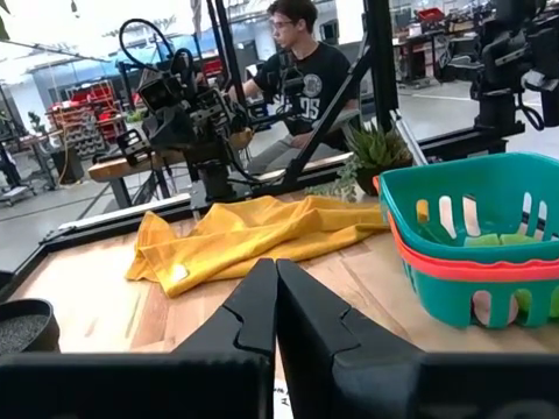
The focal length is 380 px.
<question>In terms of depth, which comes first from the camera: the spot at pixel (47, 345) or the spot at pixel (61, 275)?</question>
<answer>The spot at pixel (47, 345) sits closer.</answer>
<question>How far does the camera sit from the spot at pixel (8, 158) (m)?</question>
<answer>That's 4.545 m.</answer>
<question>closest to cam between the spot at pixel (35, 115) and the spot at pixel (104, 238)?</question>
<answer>It's the spot at pixel (104, 238).</answer>
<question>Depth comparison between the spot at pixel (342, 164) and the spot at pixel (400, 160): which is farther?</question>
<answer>The spot at pixel (342, 164) is deeper.</answer>
